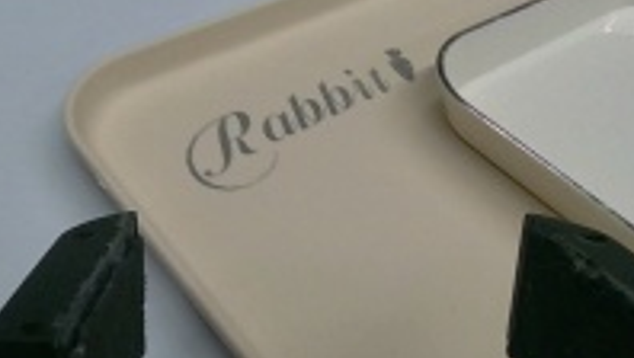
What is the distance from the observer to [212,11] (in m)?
0.303

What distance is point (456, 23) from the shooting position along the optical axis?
0.994ft

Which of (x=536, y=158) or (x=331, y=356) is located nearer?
(x=331, y=356)

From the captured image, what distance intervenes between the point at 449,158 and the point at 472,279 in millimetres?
52

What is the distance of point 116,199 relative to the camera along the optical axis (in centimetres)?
20.8

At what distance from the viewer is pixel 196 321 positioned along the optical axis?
18.6 centimetres

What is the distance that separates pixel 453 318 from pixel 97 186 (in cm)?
12.0

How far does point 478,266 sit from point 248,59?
4.78 inches

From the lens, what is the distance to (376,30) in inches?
11.58

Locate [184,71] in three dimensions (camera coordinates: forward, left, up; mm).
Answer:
(259, 50, 40)

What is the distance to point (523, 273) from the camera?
0.329 ft

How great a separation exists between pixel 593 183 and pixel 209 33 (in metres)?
0.147

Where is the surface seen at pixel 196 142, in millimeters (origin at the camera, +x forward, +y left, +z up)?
(237, 41, 12)

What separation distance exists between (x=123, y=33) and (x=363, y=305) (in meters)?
0.161

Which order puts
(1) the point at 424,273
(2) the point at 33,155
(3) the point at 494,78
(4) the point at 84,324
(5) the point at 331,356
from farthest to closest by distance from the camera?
(3) the point at 494,78 → (2) the point at 33,155 → (1) the point at 424,273 → (5) the point at 331,356 → (4) the point at 84,324

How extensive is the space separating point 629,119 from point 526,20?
56 mm

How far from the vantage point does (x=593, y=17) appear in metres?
0.315

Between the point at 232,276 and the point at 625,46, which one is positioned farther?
the point at 625,46

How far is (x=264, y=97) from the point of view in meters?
0.257

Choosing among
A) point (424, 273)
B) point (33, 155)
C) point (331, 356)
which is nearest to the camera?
point (331, 356)

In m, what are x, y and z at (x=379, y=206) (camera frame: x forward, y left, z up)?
(0.224, -0.019, -0.009)

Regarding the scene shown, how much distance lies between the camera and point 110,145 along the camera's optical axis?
230 millimetres

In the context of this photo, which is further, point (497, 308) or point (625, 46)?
point (625, 46)
